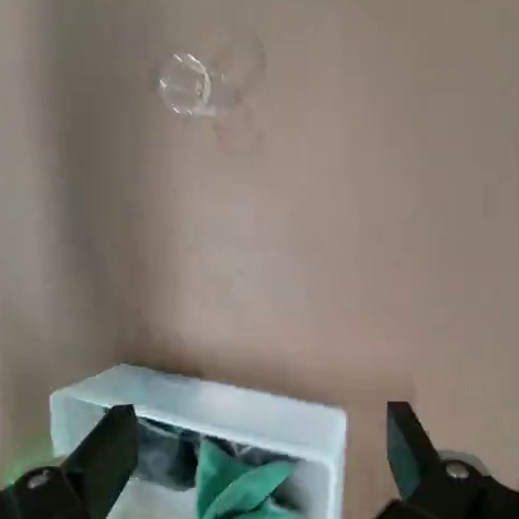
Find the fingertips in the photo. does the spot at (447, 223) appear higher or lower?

higher

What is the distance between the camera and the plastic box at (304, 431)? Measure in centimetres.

approximately 42.3 centimeters

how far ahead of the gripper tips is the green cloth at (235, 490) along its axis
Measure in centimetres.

approximately 27.7 centimeters

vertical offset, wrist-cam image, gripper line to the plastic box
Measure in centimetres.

down 15.0 centimeters

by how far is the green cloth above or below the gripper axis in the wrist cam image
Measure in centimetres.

down 23.3 centimeters

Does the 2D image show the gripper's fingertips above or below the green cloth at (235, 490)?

above

